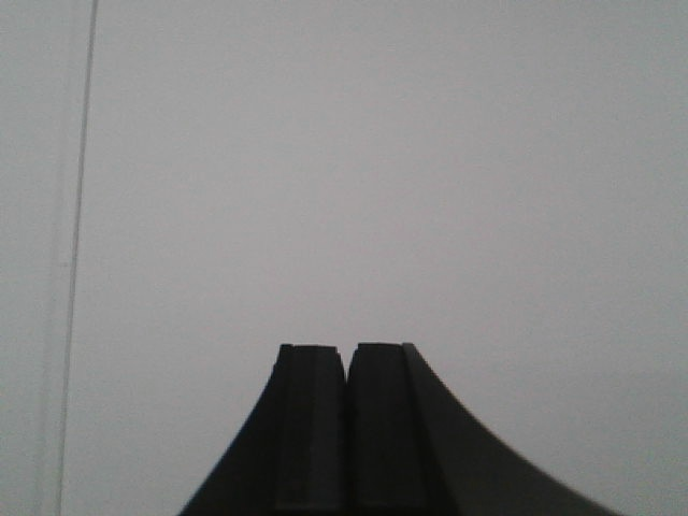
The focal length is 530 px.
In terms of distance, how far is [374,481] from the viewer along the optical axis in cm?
7.5

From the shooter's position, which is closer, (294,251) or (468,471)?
(468,471)

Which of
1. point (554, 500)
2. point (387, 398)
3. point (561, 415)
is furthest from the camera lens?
point (561, 415)

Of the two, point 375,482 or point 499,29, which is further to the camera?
point 499,29

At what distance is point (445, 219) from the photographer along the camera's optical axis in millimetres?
681

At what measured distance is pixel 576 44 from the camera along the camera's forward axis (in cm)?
70.3

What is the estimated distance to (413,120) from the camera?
0.70 metres

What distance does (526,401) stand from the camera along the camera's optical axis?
2.197ft

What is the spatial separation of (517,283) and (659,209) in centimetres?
20.3

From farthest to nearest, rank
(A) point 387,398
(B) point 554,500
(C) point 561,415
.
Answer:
(C) point 561,415
(A) point 387,398
(B) point 554,500

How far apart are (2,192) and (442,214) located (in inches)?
22.89

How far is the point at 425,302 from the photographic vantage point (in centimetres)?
67.7

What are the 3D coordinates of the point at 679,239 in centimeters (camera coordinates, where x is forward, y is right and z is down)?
(66.4, 41.7, -0.3)

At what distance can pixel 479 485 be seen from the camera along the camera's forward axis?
2.65 inches

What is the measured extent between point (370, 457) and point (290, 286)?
61.2 cm

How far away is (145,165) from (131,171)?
0.02 meters

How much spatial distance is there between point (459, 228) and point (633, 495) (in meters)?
0.38

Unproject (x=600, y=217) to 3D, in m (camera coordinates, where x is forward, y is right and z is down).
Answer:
(0.677, 0.325, -0.031)

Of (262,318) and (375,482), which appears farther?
(262,318)

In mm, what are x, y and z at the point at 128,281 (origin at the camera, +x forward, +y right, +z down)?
(699, -281, 51)

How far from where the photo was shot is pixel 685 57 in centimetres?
66.5

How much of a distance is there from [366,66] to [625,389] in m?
0.52

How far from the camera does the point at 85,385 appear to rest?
0.68 m
